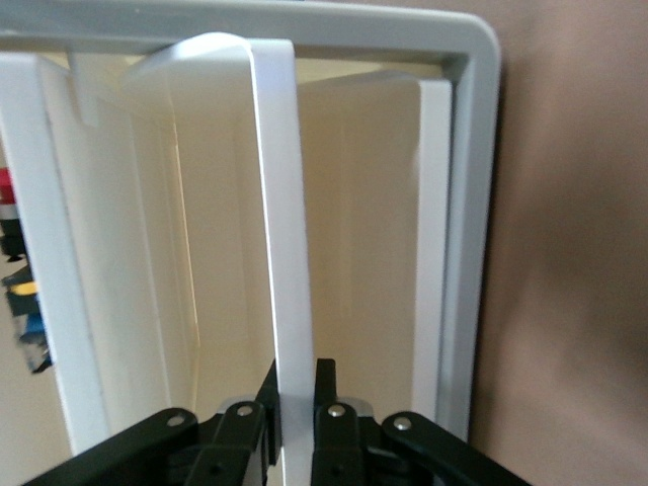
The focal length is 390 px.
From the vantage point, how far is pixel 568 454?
0.128 meters

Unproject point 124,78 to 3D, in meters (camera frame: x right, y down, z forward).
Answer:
(-0.078, -0.065, 0.150)

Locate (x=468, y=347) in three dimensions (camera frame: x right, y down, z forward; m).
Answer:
(0.060, 0.043, 0.167)

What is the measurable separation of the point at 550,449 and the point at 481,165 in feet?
0.343

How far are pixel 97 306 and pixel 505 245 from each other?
15.1 centimetres

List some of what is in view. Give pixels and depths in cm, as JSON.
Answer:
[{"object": "drawer", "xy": [288, 233], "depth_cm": 11.2}]

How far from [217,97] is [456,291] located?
152 millimetres

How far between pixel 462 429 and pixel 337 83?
162 millimetres

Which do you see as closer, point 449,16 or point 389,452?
point 389,452

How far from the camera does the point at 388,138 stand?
17.8 centimetres

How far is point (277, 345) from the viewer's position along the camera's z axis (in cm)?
12.0

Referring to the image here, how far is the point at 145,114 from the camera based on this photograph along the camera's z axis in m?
0.250

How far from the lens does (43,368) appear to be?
0.154 metres

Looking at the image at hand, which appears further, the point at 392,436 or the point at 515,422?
the point at 515,422

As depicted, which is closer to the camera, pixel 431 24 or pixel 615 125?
pixel 615 125

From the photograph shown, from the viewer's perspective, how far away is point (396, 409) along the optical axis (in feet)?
0.681

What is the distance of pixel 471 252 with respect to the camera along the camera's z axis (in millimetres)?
158

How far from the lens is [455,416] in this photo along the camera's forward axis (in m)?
0.174
